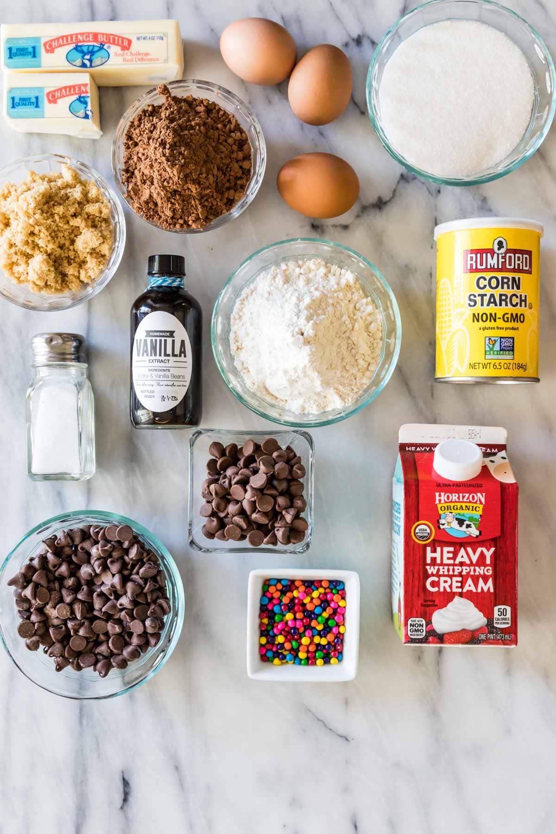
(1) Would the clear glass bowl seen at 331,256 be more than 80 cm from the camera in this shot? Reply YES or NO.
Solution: NO
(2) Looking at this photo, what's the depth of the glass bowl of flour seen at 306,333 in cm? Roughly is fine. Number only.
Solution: 51
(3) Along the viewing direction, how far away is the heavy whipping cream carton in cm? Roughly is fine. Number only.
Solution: 52
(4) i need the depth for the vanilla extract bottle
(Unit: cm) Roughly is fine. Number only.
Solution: 54
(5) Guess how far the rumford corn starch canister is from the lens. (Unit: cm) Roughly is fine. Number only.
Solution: 52
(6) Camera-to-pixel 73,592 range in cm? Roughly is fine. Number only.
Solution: 54
